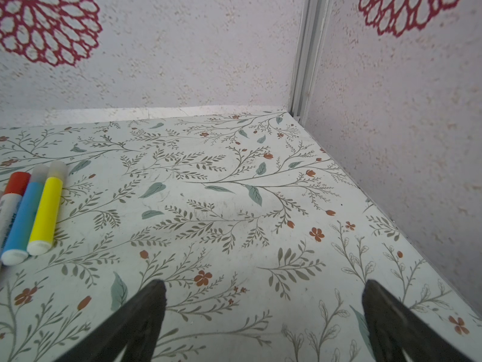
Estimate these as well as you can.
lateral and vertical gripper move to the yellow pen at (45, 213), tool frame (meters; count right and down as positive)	(-0.222, 0.037)
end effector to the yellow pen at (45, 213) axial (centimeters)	10.9
